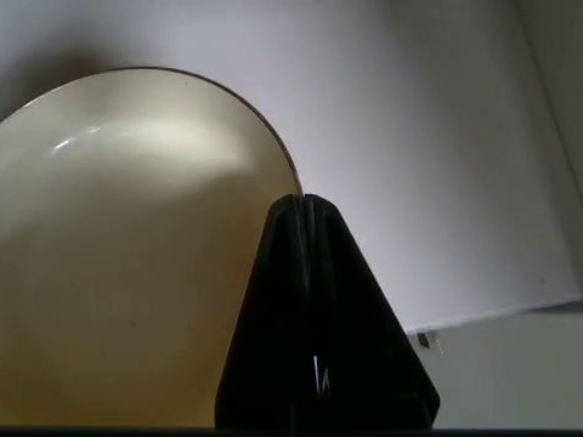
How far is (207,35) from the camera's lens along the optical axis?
206 millimetres

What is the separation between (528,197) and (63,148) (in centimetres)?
21.4

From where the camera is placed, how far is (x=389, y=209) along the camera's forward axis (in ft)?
0.64

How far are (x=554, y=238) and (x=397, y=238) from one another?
7.1 cm

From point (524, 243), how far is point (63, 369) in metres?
0.21

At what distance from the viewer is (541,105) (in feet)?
0.62

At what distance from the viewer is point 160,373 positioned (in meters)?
0.15

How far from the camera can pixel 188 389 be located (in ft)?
0.50

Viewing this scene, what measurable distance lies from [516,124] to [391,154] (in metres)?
0.06

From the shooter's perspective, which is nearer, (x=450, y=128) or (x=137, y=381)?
(x=137, y=381)

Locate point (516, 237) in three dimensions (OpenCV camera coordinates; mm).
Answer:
(106, 9, 193)

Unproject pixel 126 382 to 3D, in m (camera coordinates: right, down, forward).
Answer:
(-0.064, 0.064, 0.151)

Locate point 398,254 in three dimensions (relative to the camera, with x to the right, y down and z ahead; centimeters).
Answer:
(5.0, 1.7, 18.9)

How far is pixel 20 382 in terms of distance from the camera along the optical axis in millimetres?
142

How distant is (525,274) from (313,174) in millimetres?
109

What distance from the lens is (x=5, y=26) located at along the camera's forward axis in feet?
0.64

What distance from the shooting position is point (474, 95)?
8.21 inches

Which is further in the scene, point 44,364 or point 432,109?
point 432,109

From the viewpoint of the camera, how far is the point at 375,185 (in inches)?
7.70

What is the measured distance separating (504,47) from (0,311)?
25.8 centimetres
